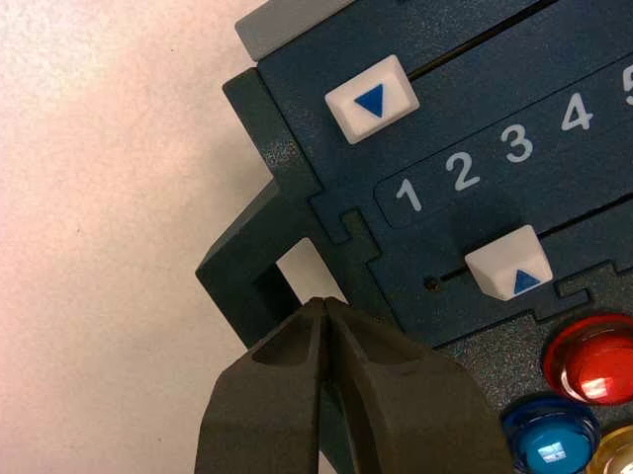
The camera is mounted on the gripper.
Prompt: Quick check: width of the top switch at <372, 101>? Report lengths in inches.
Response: That'd be about 0.7 inches.

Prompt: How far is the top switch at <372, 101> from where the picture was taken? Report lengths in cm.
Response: I'd estimate 9.4 centimetres.

